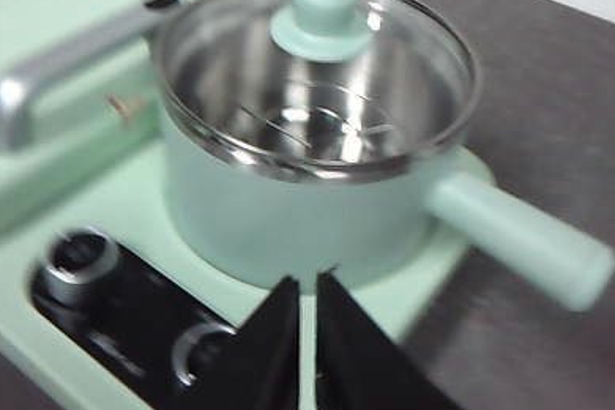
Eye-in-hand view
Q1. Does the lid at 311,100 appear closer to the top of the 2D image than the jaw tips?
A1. Yes.

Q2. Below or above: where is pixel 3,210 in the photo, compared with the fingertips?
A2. Pixel 3,210 appears above the fingertips in the photo.

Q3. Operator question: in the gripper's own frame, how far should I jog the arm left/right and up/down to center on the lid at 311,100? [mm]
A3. Move the gripper 4 mm to the right and 61 mm down.

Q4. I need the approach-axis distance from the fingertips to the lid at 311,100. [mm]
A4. 285 mm.

